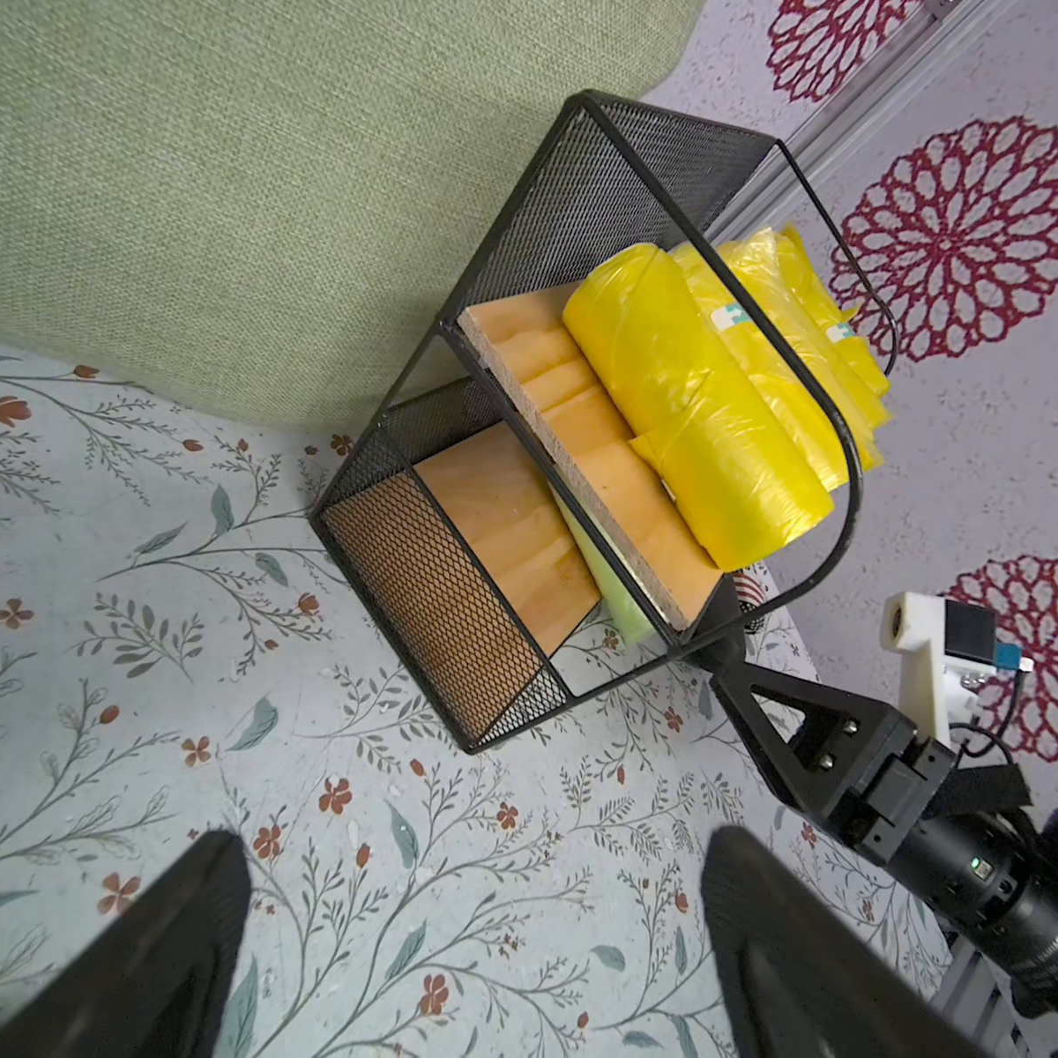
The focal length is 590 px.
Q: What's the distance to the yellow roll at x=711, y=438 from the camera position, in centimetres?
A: It's 23.7 cm away.
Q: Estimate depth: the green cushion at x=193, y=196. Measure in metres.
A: I'd say 0.213 m.
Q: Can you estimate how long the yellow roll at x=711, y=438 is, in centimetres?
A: Roughly 13.0 cm at its longest.
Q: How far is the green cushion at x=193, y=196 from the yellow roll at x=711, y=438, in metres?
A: approx 0.211 m
